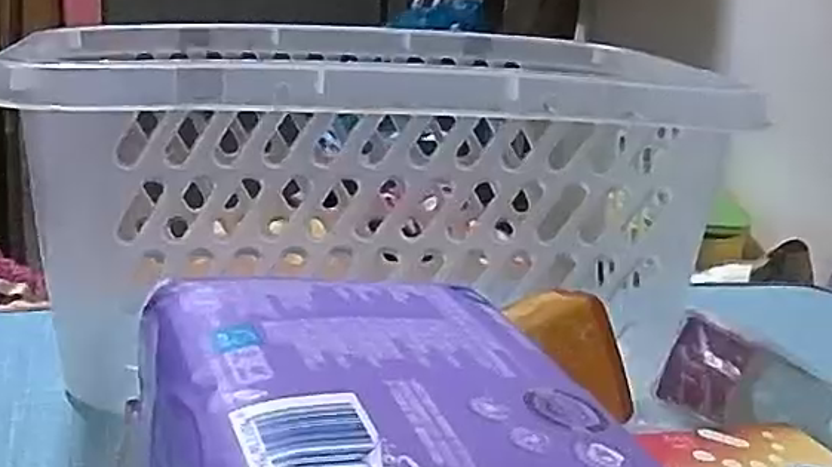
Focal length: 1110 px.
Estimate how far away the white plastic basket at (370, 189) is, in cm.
40.6
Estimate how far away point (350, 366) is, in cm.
23.6
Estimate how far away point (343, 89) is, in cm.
34.5
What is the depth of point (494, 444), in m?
0.213
